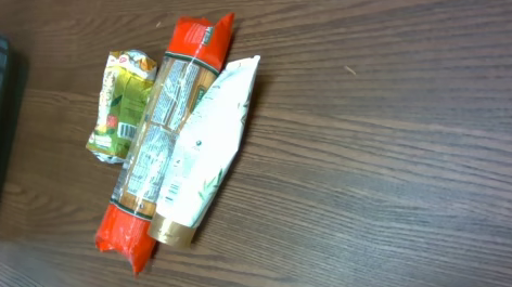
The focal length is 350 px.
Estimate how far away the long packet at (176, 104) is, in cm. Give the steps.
Actual size ≈ 27.4 cm
Edges: (120, 252), (208, 22)
Size in pixels = √((208 - 120)² + (252 - 22)²) = 246 px
Depth = focal length × actual size / size in pixels = 350 × 27.4 / 246 = 39.0 cm
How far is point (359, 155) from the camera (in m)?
0.33
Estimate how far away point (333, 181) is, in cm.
33.5
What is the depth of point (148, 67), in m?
0.44
